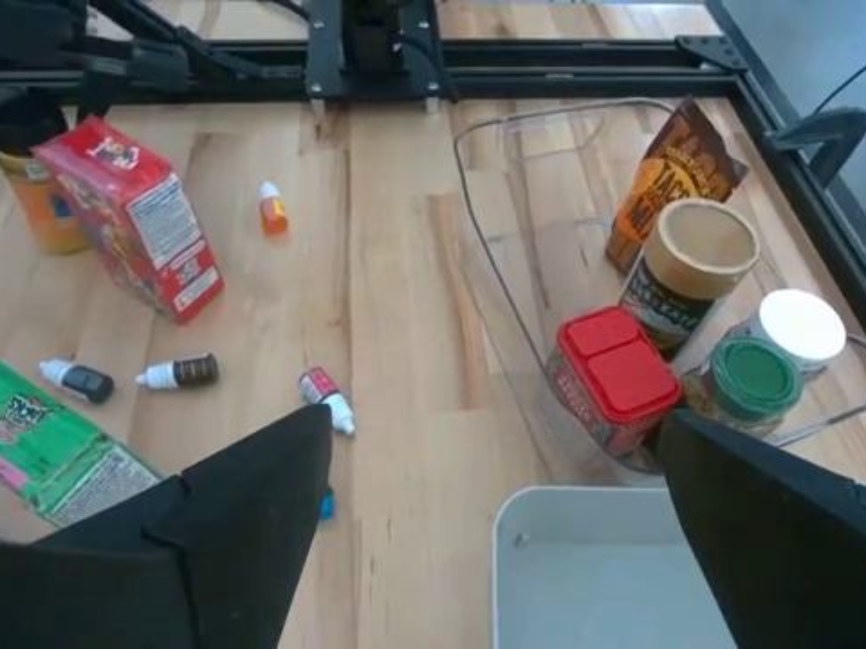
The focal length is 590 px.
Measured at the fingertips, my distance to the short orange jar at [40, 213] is 17.0 in.
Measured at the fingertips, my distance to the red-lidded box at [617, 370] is 8.5 in.
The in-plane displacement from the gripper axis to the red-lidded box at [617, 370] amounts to 3.0 in right and 2.9 in down.
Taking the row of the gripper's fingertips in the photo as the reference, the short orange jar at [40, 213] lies above it.
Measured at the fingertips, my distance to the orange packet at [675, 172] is 13.5 in.
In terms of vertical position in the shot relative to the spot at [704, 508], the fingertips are further up.
